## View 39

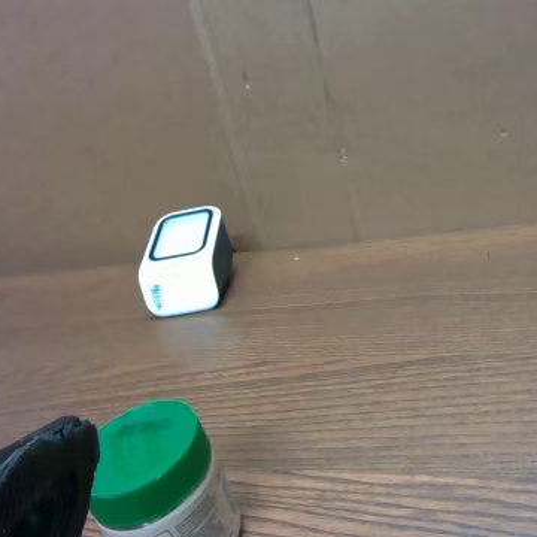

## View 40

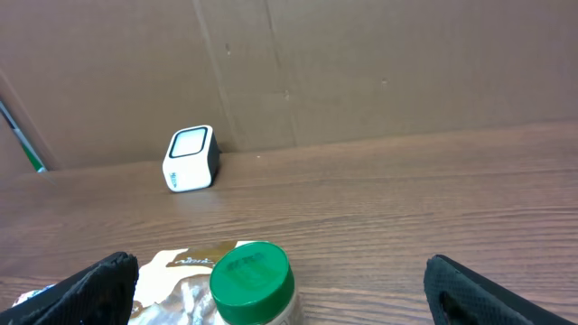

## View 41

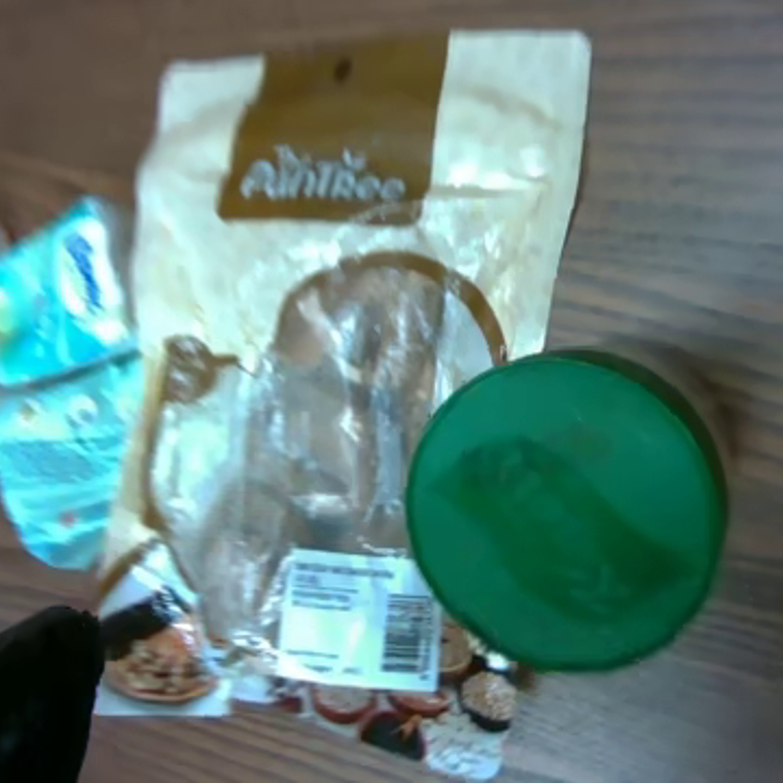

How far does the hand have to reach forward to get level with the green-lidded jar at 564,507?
Still 0.046 meters.
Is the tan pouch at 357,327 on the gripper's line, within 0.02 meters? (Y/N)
N
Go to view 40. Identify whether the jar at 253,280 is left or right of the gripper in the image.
Easy: left.
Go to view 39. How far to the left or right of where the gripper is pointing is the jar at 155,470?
Approximately 0.093 meters to the left.
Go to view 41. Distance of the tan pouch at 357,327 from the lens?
Around 0.218 meters.
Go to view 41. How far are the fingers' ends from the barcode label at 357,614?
The barcode label at 357,614 is 0.134 meters away.
